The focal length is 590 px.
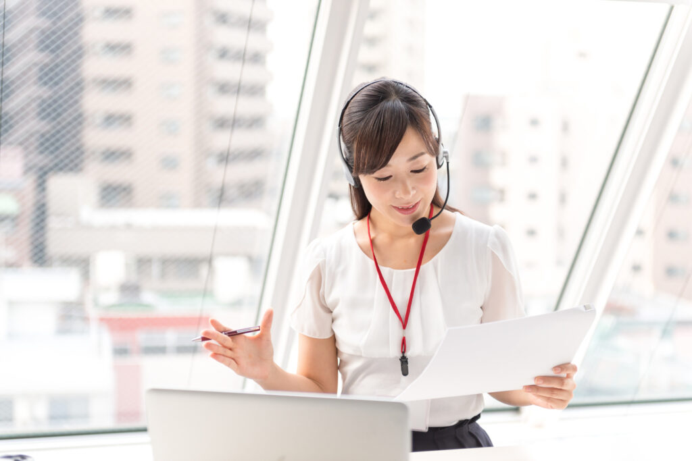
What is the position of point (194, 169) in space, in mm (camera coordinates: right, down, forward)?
(-552, -222, 2143)

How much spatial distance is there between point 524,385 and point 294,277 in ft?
3.96

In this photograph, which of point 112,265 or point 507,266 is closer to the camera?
point 507,266

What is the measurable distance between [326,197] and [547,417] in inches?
58.2

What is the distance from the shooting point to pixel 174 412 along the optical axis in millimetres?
856

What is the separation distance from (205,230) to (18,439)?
3.55 ft

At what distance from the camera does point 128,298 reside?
220 cm

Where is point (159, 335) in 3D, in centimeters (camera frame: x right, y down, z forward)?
(-72, 40, 227)

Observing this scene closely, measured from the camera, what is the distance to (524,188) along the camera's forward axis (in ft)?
8.36

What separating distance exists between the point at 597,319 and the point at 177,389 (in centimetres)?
232

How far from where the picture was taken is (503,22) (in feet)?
7.45

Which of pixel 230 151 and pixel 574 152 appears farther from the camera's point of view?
pixel 574 152

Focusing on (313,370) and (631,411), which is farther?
(631,411)

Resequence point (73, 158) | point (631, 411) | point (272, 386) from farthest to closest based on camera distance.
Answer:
point (631, 411) → point (73, 158) → point (272, 386)

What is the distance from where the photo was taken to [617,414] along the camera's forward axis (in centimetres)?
287

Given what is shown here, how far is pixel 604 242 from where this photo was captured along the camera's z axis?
2.52 metres

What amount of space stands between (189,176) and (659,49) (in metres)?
1.93

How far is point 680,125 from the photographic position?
7.82 ft

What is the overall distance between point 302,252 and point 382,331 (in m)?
0.93

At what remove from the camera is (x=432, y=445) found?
1.31m

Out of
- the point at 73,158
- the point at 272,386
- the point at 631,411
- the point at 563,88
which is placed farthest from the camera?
the point at 631,411

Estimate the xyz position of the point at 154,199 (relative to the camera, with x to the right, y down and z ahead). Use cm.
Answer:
(-70, -11, 213)

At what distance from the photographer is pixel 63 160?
2.04 m
